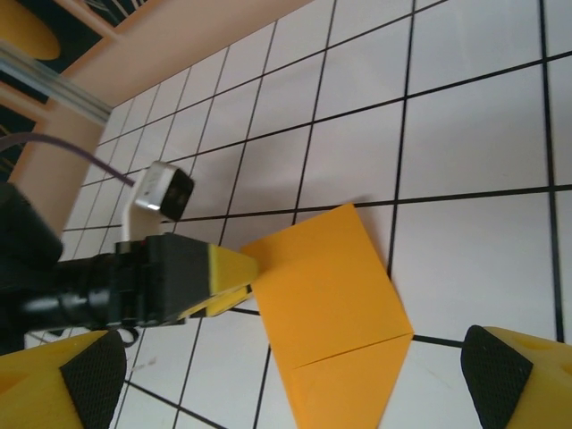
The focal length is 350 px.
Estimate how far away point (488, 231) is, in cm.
23.0
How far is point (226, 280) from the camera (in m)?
0.241
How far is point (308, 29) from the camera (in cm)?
43.9
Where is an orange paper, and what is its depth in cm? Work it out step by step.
Pixel: (340, 332)
Edge pixels: (271, 346), (400, 303)
Apparent size = √((400 - 271)² + (346 - 303)²) = 136 px
Real size ≈ 10.0 cm
Depth = focal length × real size / apparent size = 350 × 10.0 / 136 = 25.7 cm
